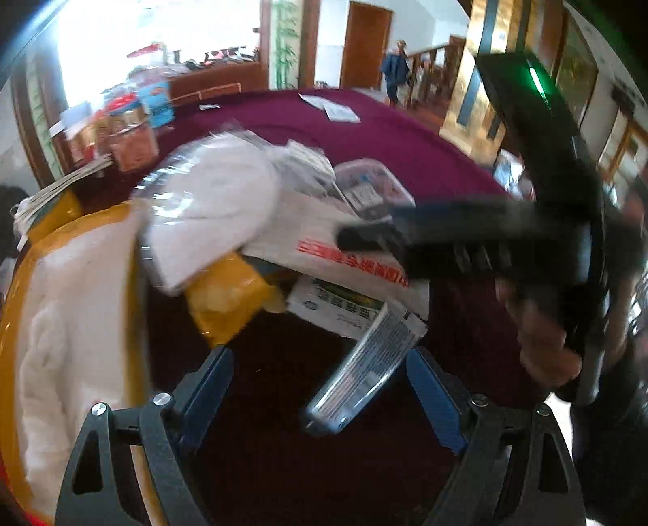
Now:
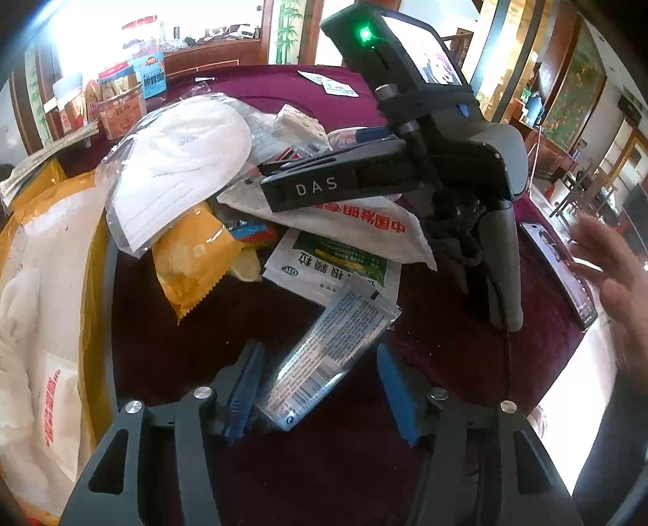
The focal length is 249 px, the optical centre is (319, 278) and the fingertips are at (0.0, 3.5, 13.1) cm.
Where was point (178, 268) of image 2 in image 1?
[216, 307]
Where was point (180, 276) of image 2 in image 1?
[217, 314]
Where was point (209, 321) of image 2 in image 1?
[242, 351]
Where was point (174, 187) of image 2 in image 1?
[211, 231]
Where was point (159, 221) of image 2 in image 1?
[198, 263]
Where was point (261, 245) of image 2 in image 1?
[283, 280]
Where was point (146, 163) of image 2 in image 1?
[180, 205]
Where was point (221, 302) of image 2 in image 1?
[252, 333]
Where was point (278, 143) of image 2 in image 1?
[288, 179]
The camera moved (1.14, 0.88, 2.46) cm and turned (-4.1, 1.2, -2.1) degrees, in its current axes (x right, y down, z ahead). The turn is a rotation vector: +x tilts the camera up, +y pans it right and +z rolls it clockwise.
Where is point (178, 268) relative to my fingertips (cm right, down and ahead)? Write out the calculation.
Same point in image 1: (216, 307)
Lens distortion: too large to triangulate
Estimated depth ≈ 11.8 cm
Right of the camera ≈ -7.6 cm
Down from the camera ≈ -0.6 cm
From the fingertips = (right, down, depth) - fingertips = (-7.6, -0.6, 11.8) - (0.0, 3.5, 13.1) = (-7.6, -4.1, -1.3) cm
Is that point where the fingertips would close? no
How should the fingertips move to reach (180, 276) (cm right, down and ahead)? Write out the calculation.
Same point in image 1: (217, 314)
Lens distortion: too large to triangulate
Estimated depth ≈ 11.8 cm
Right of the camera ≈ -7.4 cm
Down from the camera ≈ -0.1 cm
From the fingertips = (right, down, depth) - fingertips = (-7.4, -0.1, 11.8) - (0.0, 3.5, 13.1) = (-7.4, -3.6, -1.3) cm
Is that point where the fingertips would close? no
